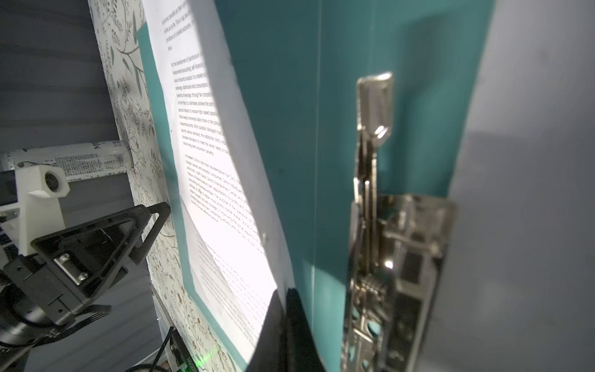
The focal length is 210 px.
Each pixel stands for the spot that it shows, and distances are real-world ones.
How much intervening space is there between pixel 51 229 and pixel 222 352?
22.2cm

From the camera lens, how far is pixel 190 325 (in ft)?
1.137

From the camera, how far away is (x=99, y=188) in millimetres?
474

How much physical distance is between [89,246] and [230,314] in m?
0.148

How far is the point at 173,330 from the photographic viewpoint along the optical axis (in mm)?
456

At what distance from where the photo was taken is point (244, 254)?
0.464ft

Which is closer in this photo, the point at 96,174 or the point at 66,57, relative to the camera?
the point at 96,174

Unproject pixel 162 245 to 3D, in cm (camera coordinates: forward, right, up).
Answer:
(36.5, -21.7, -10.5)

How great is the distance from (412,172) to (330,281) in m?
0.062

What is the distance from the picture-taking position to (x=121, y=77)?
31.8cm

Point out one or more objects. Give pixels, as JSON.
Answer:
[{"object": "metal clip", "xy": [373, 161]}]

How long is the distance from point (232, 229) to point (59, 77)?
514mm

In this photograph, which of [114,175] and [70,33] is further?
[114,175]

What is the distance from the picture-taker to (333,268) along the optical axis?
3.78 inches

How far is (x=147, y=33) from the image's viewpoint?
19.1cm

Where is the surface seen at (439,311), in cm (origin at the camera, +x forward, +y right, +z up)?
(6.7, 4.9, -3.9)

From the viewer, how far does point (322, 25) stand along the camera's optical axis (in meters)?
0.072

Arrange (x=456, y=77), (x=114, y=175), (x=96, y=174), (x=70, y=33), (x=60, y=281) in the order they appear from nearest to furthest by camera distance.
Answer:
(x=456, y=77), (x=60, y=281), (x=96, y=174), (x=70, y=33), (x=114, y=175)
